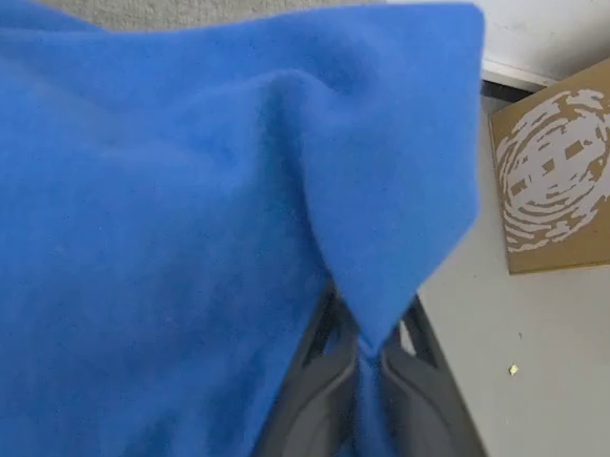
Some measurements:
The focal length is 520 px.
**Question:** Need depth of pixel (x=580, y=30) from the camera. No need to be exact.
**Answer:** 58 centimetres

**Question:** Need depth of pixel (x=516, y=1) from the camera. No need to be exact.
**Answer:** 53 centimetres

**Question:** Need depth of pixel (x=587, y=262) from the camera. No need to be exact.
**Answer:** 60 centimetres

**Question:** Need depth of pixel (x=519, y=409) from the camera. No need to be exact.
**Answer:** 67 centimetres

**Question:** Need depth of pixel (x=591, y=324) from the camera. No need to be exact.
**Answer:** 76 centimetres

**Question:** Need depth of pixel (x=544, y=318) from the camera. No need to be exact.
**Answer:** 72 centimetres

